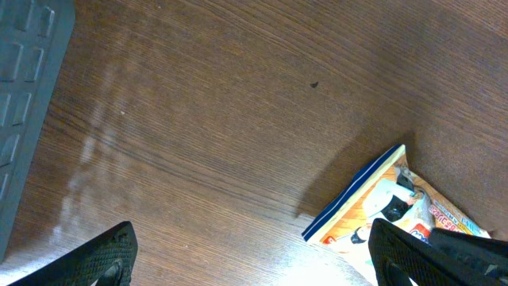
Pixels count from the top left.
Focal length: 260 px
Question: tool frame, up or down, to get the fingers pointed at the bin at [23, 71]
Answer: Up.

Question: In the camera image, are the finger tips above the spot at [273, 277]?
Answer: Yes.

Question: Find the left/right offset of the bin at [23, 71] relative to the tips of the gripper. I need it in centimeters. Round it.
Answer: 17 centimeters left.

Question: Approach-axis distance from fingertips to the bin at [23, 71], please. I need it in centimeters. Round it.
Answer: 12 centimeters.

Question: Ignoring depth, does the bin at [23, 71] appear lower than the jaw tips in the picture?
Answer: No.

